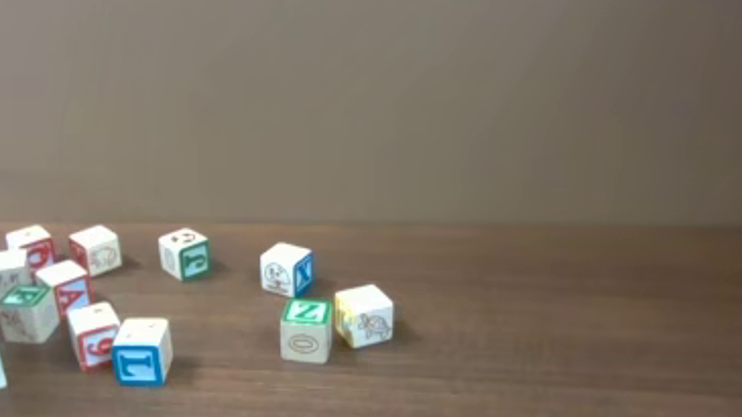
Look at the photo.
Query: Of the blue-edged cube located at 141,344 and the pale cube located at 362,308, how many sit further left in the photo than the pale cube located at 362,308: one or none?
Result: one
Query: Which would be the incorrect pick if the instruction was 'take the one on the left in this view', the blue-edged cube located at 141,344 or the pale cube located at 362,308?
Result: the pale cube
